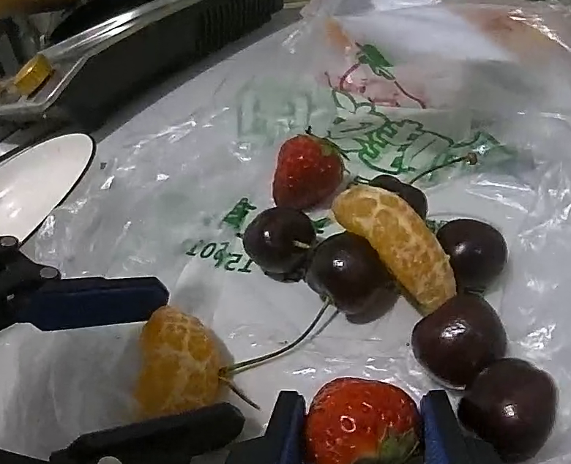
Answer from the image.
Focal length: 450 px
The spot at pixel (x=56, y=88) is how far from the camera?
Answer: That's 33.8 cm.
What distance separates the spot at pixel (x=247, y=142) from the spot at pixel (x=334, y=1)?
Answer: approx 9.9 cm
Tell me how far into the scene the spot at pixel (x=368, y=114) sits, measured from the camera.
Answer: About 25.1 cm from the camera.
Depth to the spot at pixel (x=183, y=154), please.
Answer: Depth: 26.5 cm.
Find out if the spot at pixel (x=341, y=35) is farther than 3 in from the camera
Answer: Yes.
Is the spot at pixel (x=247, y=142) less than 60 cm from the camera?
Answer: Yes.
